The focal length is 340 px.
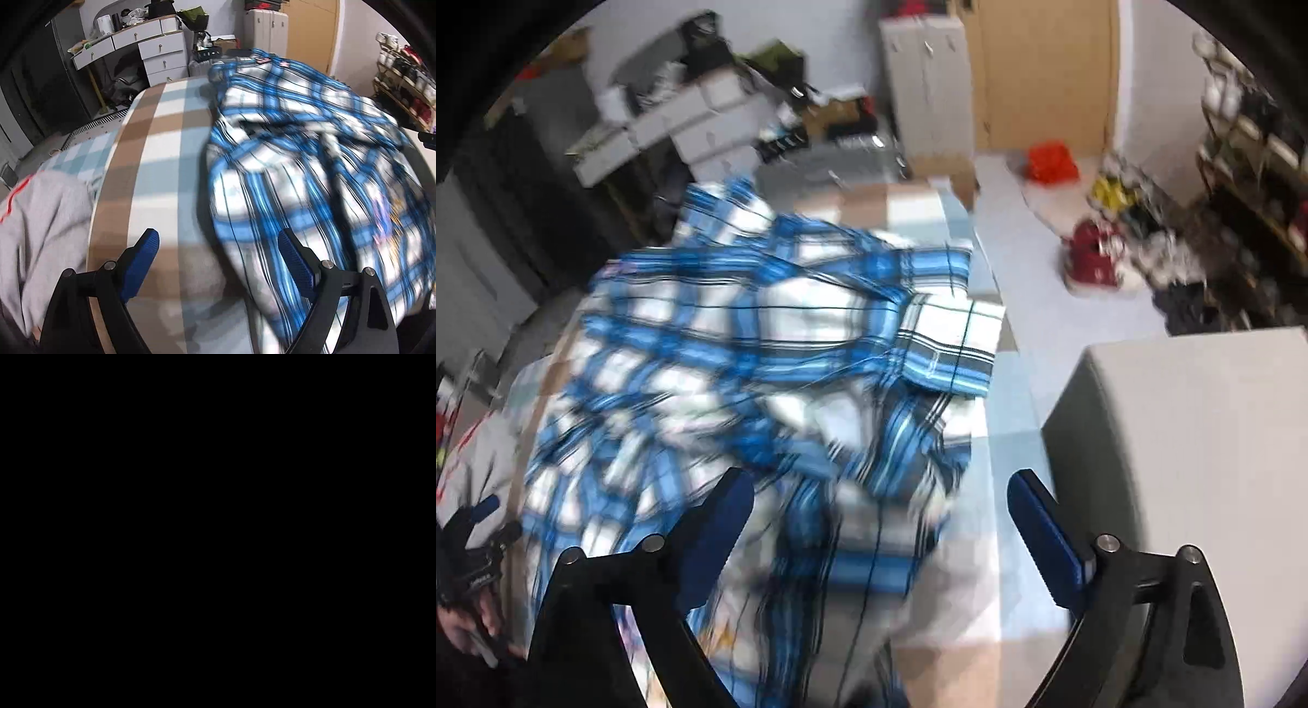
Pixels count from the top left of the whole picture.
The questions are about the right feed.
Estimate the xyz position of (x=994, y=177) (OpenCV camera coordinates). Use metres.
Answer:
(0.473, -0.849, 1.185)

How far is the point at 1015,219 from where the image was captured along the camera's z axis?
3.222 ft

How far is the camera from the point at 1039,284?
0.80 meters

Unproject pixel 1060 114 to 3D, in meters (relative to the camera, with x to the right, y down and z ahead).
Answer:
(0.902, -1.328, 1.117)

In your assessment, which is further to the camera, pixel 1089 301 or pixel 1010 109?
pixel 1010 109

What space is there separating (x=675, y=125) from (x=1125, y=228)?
64.62 inches

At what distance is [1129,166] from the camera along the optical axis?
39.59 inches

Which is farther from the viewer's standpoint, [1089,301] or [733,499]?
[1089,301]

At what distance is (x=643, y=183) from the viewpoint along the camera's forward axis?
124.3cm

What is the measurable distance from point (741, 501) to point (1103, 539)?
0.10m

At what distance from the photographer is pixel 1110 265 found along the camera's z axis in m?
0.74

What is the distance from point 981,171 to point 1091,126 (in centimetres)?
78.8

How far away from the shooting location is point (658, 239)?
130.7 cm

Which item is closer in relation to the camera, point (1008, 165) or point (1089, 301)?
point (1089, 301)

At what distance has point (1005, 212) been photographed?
1014mm

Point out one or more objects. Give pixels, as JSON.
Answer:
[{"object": "white block", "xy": [1188, 436]}, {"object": "shirt", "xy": [742, 349]}]

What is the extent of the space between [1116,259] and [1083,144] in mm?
1068

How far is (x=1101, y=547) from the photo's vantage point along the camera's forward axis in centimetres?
6.3
